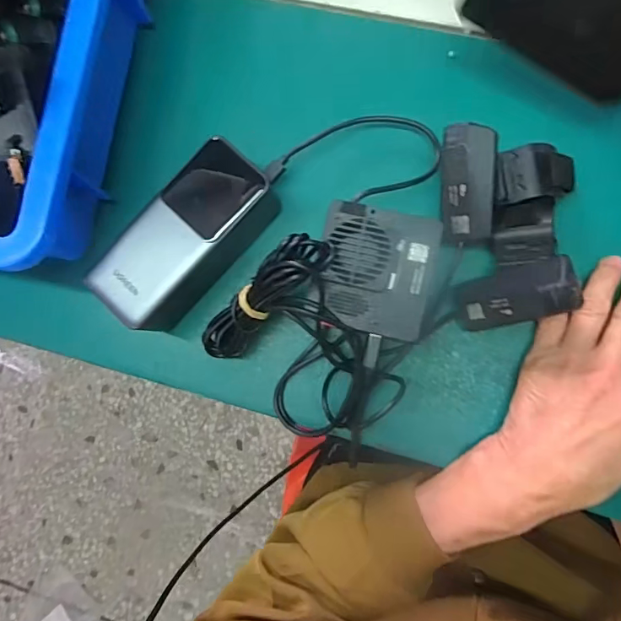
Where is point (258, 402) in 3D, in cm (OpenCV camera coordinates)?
(-3.6, 6.4, 32.6)

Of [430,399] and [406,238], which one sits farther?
[430,399]

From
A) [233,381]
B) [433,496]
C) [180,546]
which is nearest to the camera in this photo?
[433,496]

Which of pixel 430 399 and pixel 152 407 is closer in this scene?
pixel 430 399

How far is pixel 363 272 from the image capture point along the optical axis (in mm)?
274

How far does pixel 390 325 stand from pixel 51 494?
1165mm

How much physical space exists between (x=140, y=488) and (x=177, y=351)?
92.6 cm

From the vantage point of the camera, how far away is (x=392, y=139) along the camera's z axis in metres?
0.332

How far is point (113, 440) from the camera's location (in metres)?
1.134

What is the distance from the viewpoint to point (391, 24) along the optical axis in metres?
0.344

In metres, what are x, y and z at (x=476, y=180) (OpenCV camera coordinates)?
(0.100, -0.078, 0.283)

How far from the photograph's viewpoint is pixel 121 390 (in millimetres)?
1140

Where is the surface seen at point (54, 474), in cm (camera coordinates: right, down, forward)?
(-61.9, 39.7, 113.8)

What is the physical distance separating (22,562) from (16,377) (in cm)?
44.3

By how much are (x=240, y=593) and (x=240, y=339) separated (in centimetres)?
18.8

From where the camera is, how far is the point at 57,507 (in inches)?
44.66

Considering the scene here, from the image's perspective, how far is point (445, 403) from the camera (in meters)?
0.314

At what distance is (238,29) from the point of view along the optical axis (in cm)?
36.1

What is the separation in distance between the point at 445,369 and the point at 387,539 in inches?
4.60

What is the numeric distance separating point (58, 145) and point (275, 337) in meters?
0.176

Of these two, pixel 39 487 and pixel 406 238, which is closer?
pixel 406 238

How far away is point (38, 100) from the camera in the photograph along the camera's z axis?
0.265m

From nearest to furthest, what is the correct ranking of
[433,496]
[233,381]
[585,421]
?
[585,421], [433,496], [233,381]
